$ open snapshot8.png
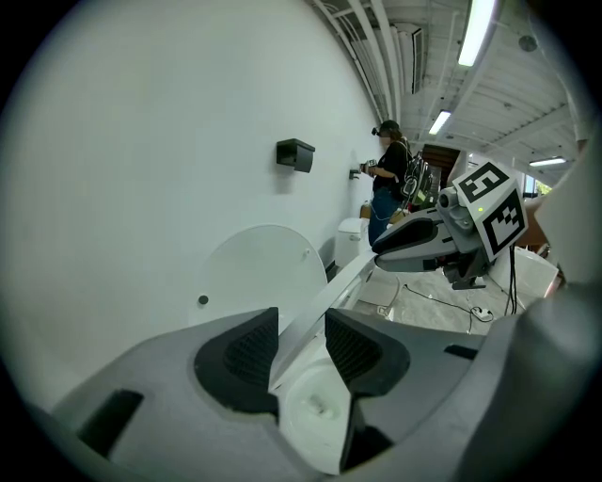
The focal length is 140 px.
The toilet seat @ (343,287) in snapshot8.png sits 12 centimetres from the camera.
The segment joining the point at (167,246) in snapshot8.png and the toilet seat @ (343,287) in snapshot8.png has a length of 48 centimetres.
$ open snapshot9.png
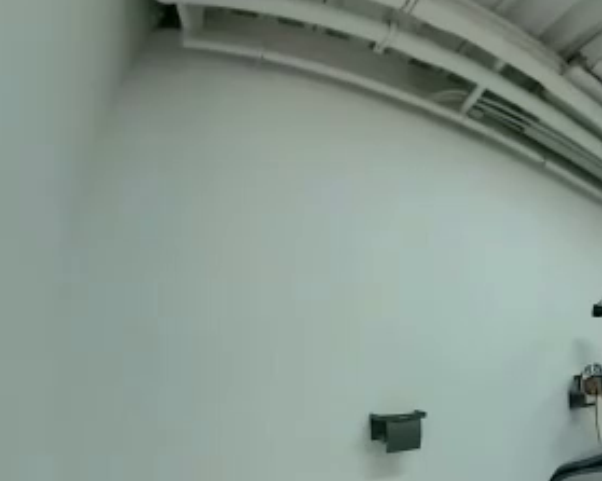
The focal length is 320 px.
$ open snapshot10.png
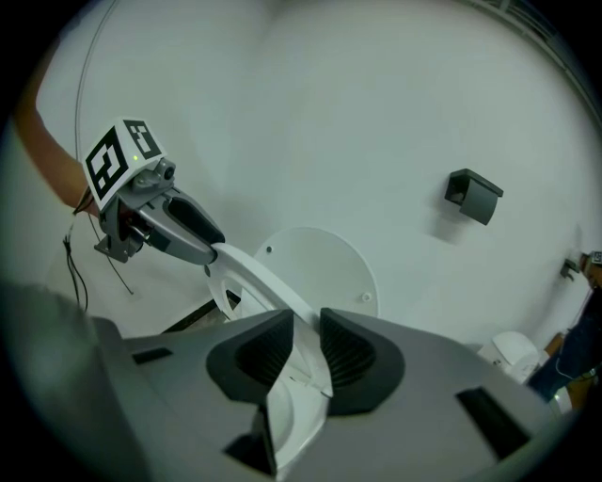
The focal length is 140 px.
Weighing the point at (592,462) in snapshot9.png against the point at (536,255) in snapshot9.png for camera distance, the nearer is the point at (592,462) in snapshot9.png.
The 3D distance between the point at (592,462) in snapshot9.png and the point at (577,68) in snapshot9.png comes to 191 centimetres.
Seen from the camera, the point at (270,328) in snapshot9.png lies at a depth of 109 centimetres.
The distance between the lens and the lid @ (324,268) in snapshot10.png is 30 centimetres.
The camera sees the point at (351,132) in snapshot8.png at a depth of 127 centimetres.
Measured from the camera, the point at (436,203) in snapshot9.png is 143 centimetres away.
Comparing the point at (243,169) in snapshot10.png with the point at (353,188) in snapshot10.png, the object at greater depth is the point at (243,169) in snapshot10.png.
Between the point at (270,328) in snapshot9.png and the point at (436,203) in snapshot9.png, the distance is 91 centimetres.
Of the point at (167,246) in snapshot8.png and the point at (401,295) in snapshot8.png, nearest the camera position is the point at (167,246) in snapshot8.png.
